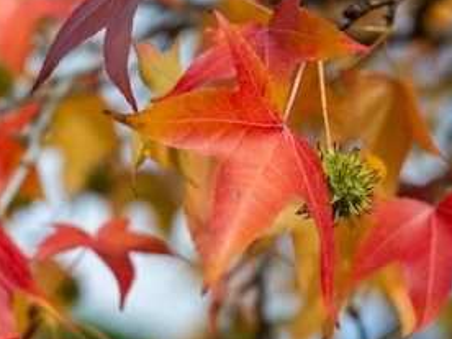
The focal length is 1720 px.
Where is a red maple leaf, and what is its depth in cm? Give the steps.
Location: (246, 159)
Edges: (220, 18), (334, 320)
Size in pixels = sqrt((334 - 220)^2 + (320 - 18)^2) = 323 px
Real size: about 12.7 cm
Depth = focal length * real size / size in pixels = 1720 * 12.7 / 323 = 67.6 cm
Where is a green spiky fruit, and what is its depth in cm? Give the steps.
Location: (349, 184)
Edges: (336, 146), (357, 218)
Size in pixels = sqrt((357 - 336)^2 + (218 - 146)^2) = 75 px
Real size: about 3.2 cm
Depth = focal length * real size / size in pixels = 1720 * 3.2 / 75 = 73.4 cm
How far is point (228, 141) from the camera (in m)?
0.682
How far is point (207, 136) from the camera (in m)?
0.681
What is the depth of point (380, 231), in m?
0.774
